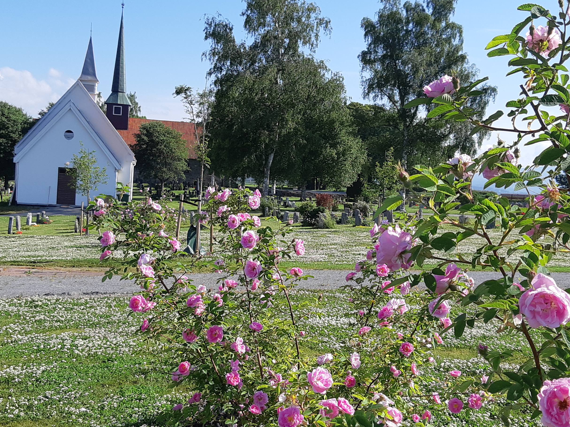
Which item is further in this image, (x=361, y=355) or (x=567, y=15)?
(x=361, y=355)

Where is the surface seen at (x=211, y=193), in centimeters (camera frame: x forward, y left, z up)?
(484, 60, 16)

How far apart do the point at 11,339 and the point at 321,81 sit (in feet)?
95.0

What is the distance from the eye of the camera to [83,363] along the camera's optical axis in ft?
22.4

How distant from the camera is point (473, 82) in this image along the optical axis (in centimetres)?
233

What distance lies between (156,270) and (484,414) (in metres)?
3.26

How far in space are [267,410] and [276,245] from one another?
1315mm

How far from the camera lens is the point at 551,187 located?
210 cm

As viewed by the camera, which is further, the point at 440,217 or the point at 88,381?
the point at 88,381

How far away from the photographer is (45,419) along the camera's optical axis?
5.19 m

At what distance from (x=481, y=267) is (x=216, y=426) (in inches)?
125

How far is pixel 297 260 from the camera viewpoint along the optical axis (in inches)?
605

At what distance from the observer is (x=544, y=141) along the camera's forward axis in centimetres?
229

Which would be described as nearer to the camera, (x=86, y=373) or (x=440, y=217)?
(x=440, y=217)

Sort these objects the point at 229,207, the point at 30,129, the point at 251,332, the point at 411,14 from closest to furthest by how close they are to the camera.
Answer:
the point at 251,332, the point at 229,207, the point at 411,14, the point at 30,129

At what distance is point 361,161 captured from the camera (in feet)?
130

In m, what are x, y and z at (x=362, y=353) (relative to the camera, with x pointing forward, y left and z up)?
(4.09, -0.53, -0.96)

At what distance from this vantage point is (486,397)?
3.89m

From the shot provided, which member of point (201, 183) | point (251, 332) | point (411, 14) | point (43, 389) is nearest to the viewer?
point (251, 332)

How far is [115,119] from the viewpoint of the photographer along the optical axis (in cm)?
6379

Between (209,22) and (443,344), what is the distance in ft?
107

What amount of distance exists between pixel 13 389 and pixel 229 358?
3.29 m

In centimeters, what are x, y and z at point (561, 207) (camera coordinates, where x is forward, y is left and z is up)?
(204, -94, 2)
